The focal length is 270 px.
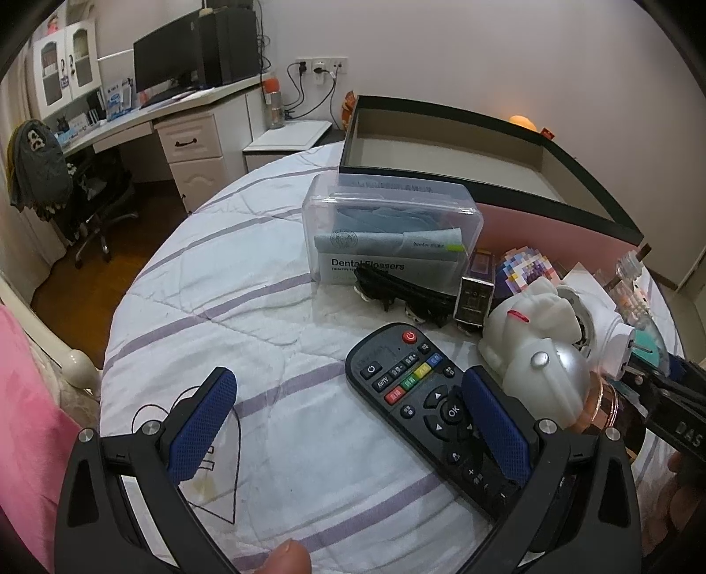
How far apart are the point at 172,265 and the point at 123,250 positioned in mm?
1623

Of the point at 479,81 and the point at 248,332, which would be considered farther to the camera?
the point at 479,81

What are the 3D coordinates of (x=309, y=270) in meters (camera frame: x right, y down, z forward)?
(-0.021, -0.012, 0.158)

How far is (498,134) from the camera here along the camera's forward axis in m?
0.29

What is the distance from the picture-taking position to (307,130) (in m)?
1.08

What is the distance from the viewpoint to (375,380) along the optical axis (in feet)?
0.36

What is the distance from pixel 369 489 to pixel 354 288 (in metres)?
0.11

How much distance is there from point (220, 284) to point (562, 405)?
0.618ft

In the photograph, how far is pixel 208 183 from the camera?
952mm

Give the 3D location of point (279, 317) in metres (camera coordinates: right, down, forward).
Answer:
(-0.035, 0.014, 0.142)

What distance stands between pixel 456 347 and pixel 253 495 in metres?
0.12

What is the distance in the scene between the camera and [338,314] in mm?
145

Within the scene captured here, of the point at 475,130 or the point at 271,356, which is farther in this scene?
the point at 475,130

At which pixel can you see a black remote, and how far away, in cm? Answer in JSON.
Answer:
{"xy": [424, 406], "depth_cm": 10.5}

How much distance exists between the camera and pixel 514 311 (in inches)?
4.22

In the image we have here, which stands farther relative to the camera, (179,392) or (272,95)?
(272,95)

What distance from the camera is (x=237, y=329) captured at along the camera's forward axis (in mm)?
136

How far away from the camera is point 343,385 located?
0.12 meters
